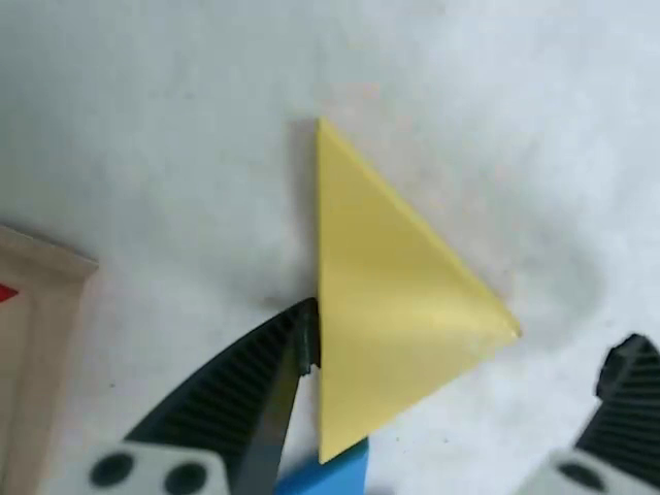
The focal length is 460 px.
please estimate depth for the surface at 243,133
In cm, please. Leave out the unit.
10
Can you tell how far the surface at 291,364 is from the camera? In cm, please. Leave out the unit.
11
Give an estimate of the distance between the surface at 311,78 and the surface at 264,335. In cm, please. Leave out the unit.
6
What's the depth of the surface at 472,105 in this frame? In cm, please. Leave out the unit.
10
